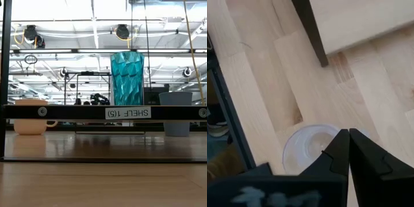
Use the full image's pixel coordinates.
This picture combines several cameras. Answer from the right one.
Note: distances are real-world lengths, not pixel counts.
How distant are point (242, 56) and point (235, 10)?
0.246 feet

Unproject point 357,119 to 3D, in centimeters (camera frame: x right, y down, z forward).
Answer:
(7.1, 2.4, 27.2)

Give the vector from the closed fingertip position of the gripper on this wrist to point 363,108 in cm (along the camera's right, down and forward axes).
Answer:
(5.7, -1.2, 16.4)

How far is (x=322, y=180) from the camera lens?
0.112ft

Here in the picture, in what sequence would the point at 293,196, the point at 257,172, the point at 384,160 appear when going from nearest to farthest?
the point at 293,196 < the point at 384,160 < the point at 257,172

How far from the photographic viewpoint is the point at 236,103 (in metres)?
0.298

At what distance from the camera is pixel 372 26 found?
0.233 meters

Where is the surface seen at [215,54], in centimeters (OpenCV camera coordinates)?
(-14.8, -7.6, 30.6)

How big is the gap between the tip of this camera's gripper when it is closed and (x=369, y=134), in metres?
0.177

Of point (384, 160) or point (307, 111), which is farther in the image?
point (307, 111)

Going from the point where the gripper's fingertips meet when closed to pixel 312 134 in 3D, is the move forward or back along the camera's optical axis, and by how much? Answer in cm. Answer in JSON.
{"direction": "forward", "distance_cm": 17.2}

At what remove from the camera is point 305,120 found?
282 millimetres

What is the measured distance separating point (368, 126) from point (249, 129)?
0.180 meters

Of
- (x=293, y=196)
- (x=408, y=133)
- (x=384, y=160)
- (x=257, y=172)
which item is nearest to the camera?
(x=293, y=196)

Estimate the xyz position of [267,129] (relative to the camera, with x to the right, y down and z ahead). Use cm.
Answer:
(-6.5, 3.9, 29.0)

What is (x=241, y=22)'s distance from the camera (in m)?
0.304

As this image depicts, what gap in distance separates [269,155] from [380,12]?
25.5 cm

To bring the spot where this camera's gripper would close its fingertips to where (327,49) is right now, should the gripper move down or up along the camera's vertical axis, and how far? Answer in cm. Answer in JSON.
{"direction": "up", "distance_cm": 8.9}

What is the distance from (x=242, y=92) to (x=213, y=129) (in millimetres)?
800

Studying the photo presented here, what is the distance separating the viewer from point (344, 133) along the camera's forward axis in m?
0.095

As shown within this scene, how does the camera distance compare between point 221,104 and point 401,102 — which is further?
point 221,104

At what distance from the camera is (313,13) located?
244 mm

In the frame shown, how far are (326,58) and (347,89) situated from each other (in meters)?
0.056

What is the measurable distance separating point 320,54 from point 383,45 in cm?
9.7

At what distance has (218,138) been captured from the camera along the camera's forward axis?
1.010m

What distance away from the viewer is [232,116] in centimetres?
29.9
